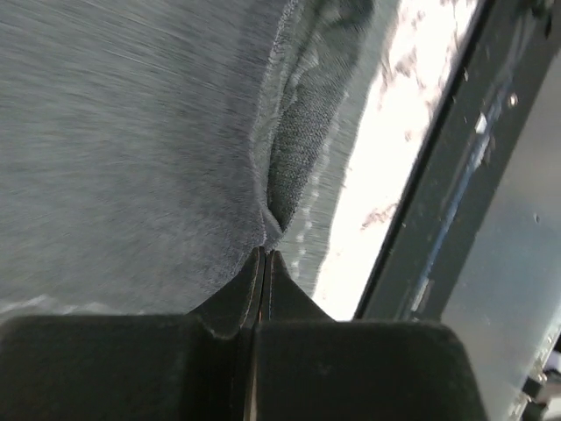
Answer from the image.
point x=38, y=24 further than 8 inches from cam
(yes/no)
No
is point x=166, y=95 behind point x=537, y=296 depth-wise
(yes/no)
No
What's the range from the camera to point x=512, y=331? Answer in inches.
20.0 inches
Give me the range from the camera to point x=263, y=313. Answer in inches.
3.2 inches
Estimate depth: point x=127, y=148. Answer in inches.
6.3 inches
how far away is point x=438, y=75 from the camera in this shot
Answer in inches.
10.7 inches
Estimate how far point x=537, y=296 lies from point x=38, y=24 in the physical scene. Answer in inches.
25.9 inches
